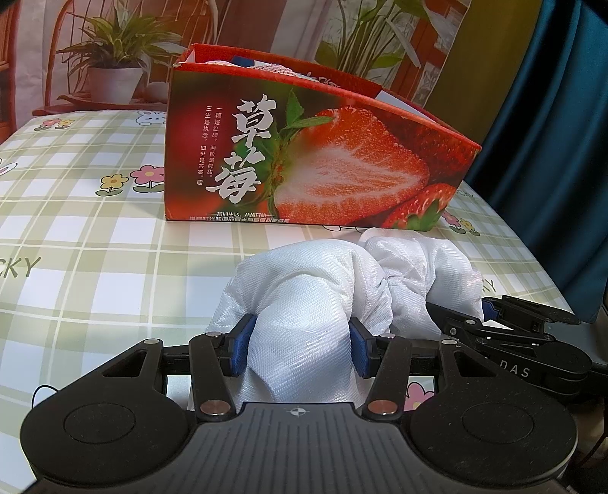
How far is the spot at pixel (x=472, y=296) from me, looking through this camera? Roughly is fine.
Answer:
Approximately 0.16 m.
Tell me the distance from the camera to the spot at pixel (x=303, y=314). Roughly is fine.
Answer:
About 0.11 m from the camera.
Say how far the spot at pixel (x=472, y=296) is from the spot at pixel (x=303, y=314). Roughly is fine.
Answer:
About 0.12 m, straight-line.
